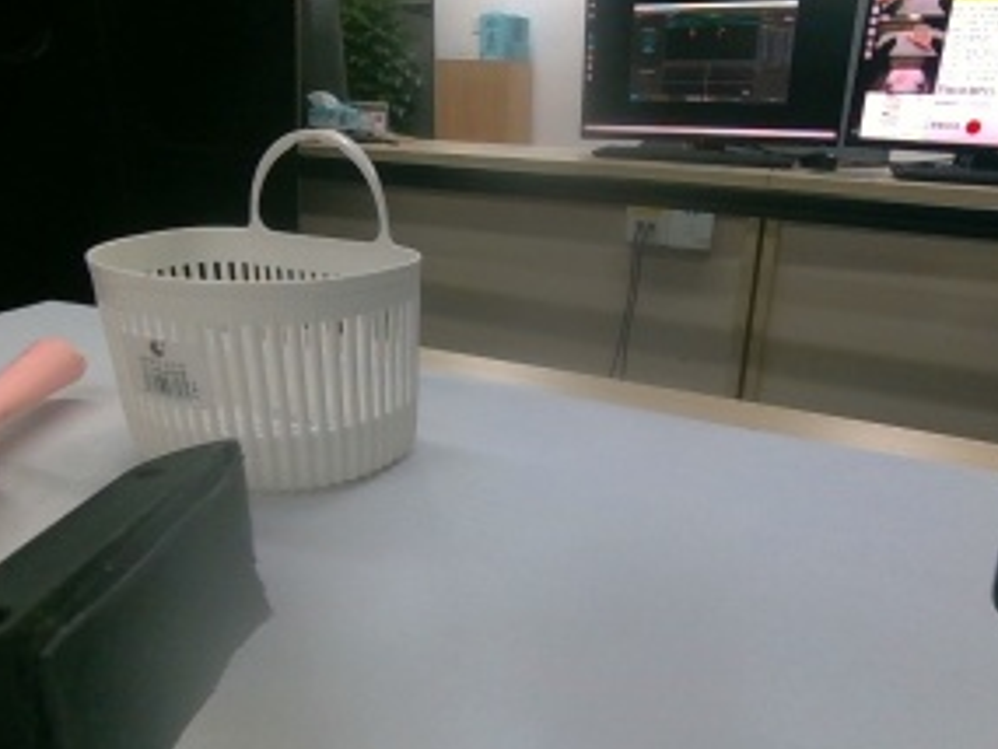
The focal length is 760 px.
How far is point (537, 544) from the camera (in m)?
0.32
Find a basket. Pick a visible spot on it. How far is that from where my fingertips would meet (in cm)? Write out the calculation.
Where the fingertips would meet: at (615, 469), depth ~ 11.2 cm
Basket: at (260, 316), depth ~ 31.0 cm
Forward = object depth - fingertip depth = 31.0 - 11.2 = 19.8 cm
Right of the fingertips ~ -12.9 cm
Down from the fingertips ~ -4.8 cm
Distance = sqrt(forward**2 + right**2 + down**2) = sqrt(19.8**2 + (-12.9)**2 + (-4.8)**2) = 24.1 cm
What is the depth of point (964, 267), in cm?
134.5
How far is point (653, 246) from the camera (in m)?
1.52
